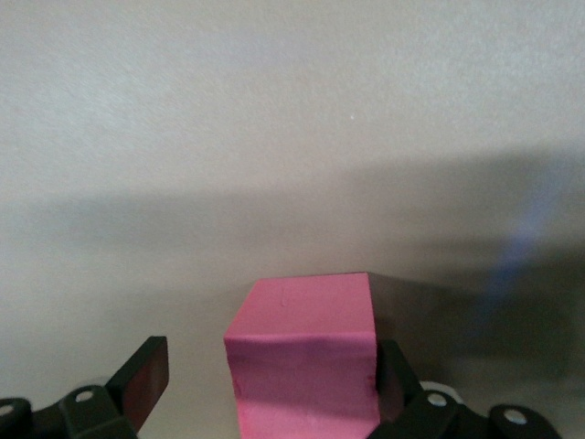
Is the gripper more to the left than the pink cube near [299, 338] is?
Yes
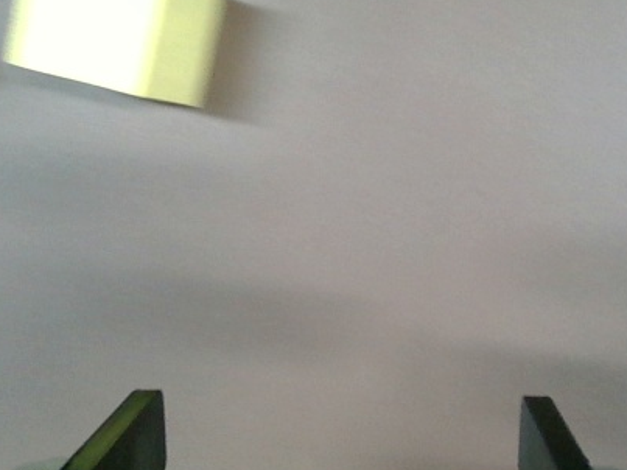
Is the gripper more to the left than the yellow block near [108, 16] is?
No
